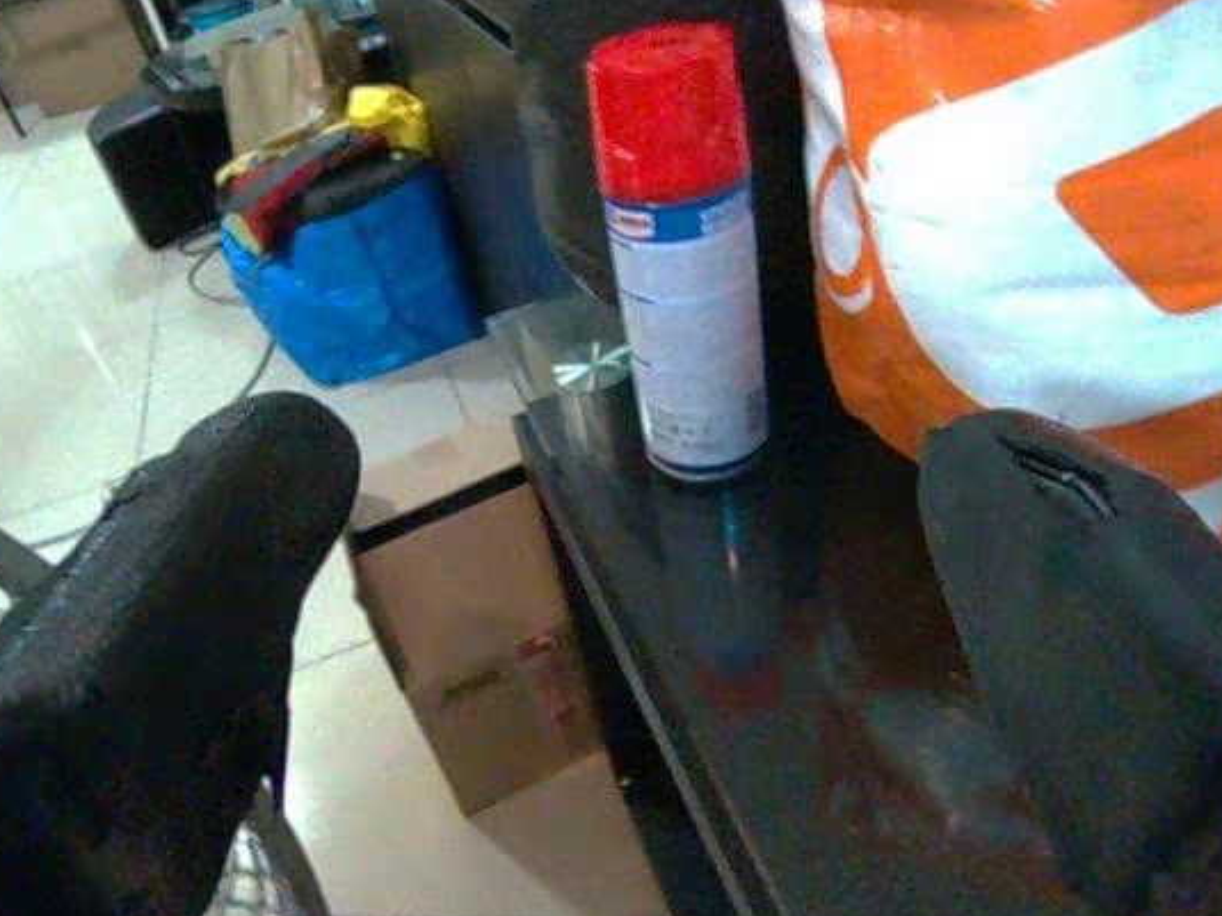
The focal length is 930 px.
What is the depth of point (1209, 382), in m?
0.278
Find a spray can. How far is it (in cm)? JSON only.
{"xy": [670, 126], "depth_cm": 33.7}
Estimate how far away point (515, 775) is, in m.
0.920
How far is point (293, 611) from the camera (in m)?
0.085
